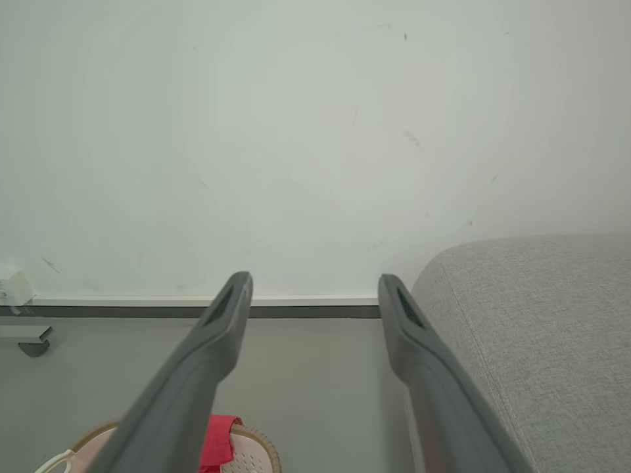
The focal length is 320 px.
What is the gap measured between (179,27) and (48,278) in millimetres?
736

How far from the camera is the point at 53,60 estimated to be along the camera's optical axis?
598mm

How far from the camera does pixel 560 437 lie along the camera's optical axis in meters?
0.199

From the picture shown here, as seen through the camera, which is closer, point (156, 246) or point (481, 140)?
point (481, 140)

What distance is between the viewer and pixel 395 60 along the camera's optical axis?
21.64 inches

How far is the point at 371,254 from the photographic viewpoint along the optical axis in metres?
0.721

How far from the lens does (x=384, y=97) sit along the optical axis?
22.69 inches

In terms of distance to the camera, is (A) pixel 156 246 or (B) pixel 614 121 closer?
(B) pixel 614 121

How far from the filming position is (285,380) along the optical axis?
65.5 centimetres

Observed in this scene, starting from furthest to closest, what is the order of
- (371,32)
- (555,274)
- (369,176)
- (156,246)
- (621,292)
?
(156,246)
(369,176)
(371,32)
(555,274)
(621,292)

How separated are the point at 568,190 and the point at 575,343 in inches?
19.38

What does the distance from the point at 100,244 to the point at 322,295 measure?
1.821 feet

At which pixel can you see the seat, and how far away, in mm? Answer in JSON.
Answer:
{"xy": [589, 341], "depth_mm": 246}

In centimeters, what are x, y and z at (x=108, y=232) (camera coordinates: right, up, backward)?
(-49.2, 0.9, -76.2)

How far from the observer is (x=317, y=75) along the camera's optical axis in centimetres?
57.2

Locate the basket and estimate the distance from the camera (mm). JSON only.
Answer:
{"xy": [256, 447], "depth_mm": 402}

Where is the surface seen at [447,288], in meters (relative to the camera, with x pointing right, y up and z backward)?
(0.157, -0.062, -0.378)

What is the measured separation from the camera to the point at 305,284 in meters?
0.775

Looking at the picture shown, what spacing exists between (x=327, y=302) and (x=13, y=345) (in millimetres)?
844
